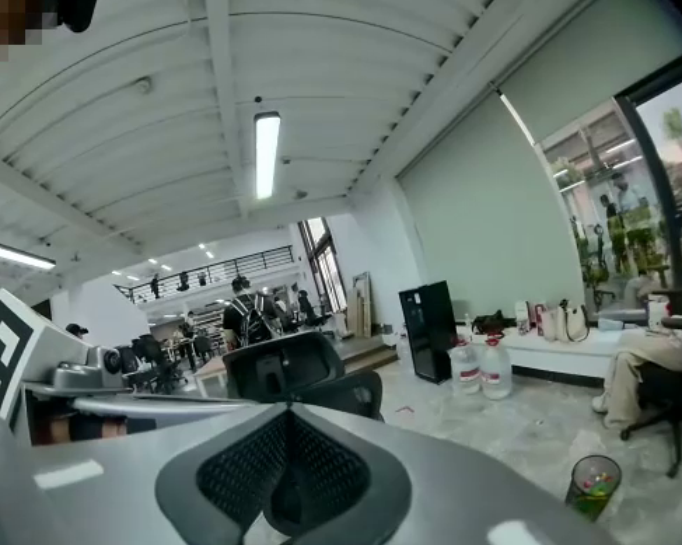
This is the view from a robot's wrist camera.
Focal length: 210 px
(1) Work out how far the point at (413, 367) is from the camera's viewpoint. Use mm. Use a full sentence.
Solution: From the viewpoint of this photo, the point at (413, 367) is 2398mm away.
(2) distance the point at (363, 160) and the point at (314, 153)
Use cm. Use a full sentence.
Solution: The straight-line distance between the point at (363, 160) and the point at (314, 153) is 79.4cm.
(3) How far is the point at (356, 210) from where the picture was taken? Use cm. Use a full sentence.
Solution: The estimated depth of the point at (356, 210) from the camera is 377.8cm.
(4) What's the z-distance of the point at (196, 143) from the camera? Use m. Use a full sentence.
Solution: The point at (196, 143) lies at roughly 1.465m from the camera.
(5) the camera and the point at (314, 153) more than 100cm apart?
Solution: Yes
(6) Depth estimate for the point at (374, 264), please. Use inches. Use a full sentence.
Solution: The z-distance from the camera to the point at (374, 264) is 144.9in.
